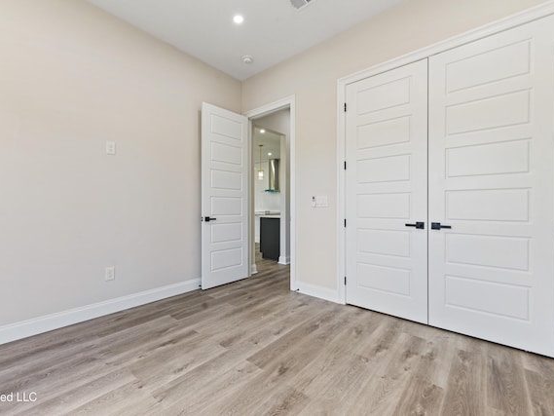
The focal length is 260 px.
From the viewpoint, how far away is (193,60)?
336 centimetres

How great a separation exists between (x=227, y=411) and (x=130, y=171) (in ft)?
7.89

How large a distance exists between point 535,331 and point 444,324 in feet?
1.83

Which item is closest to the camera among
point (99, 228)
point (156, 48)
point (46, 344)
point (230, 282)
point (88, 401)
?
point (88, 401)

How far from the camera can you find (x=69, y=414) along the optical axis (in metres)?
1.30

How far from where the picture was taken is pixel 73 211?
7.58 feet

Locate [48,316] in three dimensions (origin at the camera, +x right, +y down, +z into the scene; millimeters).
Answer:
(-2008, 947, 2158)

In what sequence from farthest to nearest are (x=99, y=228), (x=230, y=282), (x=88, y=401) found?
(x=230, y=282) → (x=99, y=228) → (x=88, y=401)

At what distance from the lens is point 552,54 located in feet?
6.40

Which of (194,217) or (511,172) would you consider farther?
(194,217)

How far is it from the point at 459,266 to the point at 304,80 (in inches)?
103

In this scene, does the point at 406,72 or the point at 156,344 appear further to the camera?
the point at 406,72

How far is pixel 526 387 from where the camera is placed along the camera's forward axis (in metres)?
1.64

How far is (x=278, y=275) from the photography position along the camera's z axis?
13.4 ft

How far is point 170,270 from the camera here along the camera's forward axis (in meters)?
3.10

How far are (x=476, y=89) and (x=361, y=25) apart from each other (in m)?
1.36

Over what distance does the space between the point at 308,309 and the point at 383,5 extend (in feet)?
10.2

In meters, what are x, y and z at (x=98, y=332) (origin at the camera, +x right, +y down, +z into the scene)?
(-1.55, 1.08, 2.16)

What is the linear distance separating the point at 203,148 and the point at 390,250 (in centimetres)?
250

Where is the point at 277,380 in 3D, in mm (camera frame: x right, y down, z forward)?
(0, 1082, 1630)

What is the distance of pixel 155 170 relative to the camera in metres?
2.95

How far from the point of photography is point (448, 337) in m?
2.23
